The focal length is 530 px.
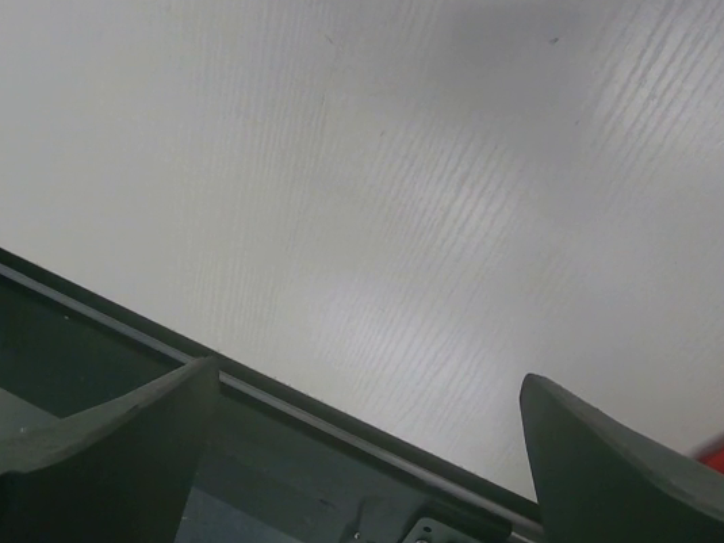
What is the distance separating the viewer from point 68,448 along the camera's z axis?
0.079m

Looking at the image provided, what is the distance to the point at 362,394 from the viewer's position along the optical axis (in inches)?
13.57

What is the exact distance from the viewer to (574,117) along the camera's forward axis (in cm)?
22.8

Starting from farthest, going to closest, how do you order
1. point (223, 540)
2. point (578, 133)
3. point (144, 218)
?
point (223, 540), point (144, 218), point (578, 133)

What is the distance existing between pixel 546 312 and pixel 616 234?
5.4cm

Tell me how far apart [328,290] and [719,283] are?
7.76 inches

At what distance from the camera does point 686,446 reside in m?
0.300

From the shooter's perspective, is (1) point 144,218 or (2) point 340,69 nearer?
(2) point 340,69

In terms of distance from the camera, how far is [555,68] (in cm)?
22.0

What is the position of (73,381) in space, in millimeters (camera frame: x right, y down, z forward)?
(-231, 88, 415)

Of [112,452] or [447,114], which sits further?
[447,114]

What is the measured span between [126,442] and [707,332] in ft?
0.895

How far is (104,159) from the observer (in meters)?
0.301

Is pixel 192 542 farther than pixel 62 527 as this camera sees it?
Yes

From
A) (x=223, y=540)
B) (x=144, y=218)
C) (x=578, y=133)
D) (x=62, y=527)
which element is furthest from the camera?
(x=223, y=540)

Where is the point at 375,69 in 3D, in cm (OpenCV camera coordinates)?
(0.6, -9.0, 23.8)

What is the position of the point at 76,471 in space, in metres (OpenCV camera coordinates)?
(-0.043, 0.030, 0.078)

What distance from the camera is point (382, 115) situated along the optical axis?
0.248 metres

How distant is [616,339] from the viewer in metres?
0.277

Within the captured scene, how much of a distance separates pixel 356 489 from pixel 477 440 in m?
0.109

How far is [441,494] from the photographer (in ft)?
1.228

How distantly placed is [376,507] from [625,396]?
20.3 cm

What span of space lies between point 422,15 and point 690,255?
0.162m
